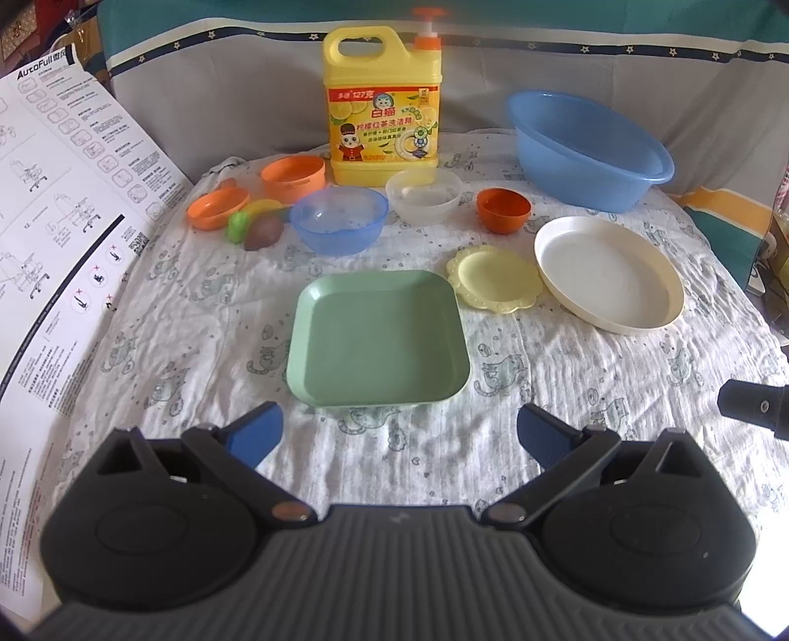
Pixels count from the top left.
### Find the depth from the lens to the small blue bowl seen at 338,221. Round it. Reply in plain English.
The distance between the lens and the small blue bowl seen at 338,221 is 41 centimetres.

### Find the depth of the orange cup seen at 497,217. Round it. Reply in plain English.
The distance between the lens and the orange cup seen at 497,217 is 39 centimetres.

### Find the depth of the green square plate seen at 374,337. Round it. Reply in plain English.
The distance between the lens and the green square plate seen at 374,337 is 31 centimetres.

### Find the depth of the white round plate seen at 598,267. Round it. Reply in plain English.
The distance between the lens and the white round plate seen at 598,267 is 38 centimetres.

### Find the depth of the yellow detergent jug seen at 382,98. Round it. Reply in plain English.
The distance between the lens and the yellow detergent jug seen at 382,98 is 40 centimetres.

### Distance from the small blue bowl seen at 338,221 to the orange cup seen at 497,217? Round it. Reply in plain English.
Between the orange cup seen at 497,217 and the small blue bowl seen at 338,221, the distance is 18 centimetres.

